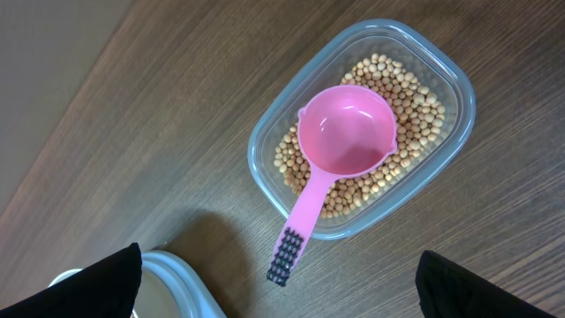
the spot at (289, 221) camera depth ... 8.6 inches
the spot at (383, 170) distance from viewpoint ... 9.2 inches
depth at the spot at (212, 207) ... 13.4 inches
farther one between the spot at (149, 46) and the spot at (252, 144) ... the spot at (149, 46)
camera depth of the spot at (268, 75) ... 12.3 inches
